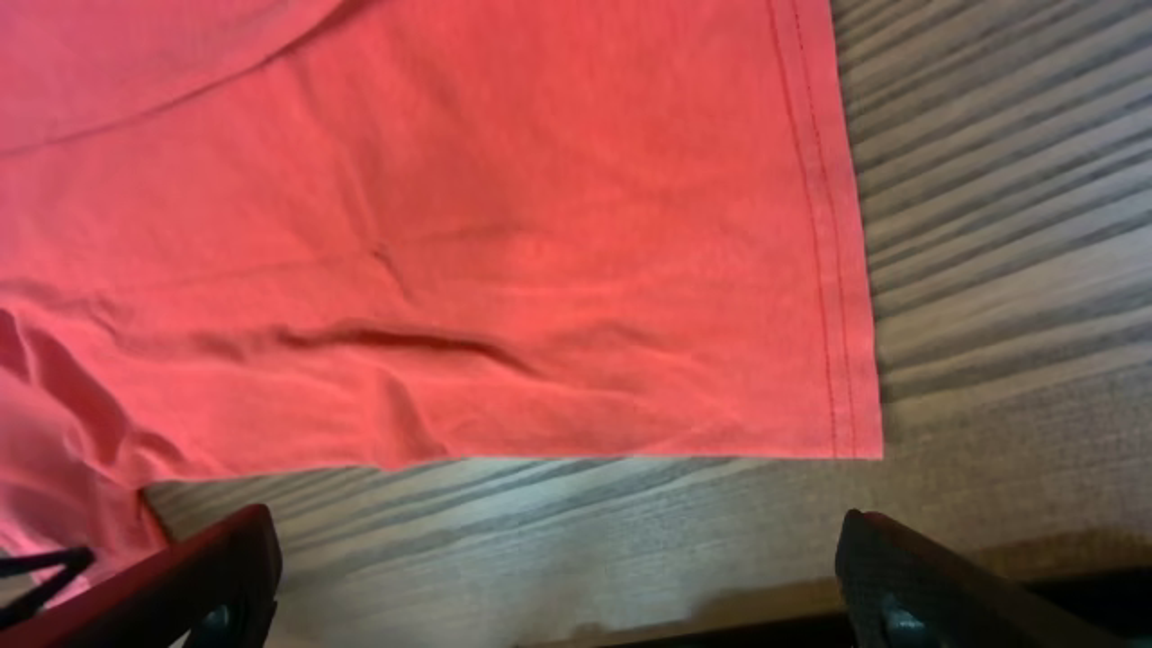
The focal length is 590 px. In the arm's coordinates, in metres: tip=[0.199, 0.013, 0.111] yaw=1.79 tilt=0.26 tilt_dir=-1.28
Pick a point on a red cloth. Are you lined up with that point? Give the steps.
Red cloth: at (409, 233)
Going straight down, the gripper lands at: (666, 273)
Gap right in the image ~ -0.100 m
Gap up in the image ~ 0.006 m
Image right, in the arm's axes = (cos(yaw), sin(yaw)) = (cos(1.79), sin(1.79)) = (-0.217, 0.976)
Image up, in the arm's axes = (-sin(yaw), cos(yaw)) = (-0.976, -0.217)
Move = gap right * image right + gap up * image up = -0.100 * (-0.217, 0.976) + 0.006 * (-0.976, -0.217) = (0.016, -0.099) m
New position = tip + move = (0.199, 0.013) + (0.016, -0.099) = (0.215, -0.086) m
Length of the move = sqrt(0.016**2 + (-0.099)**2) = 0.100 m
Lined up (within 0.02 m)? 0.100 >= 0.02, so no
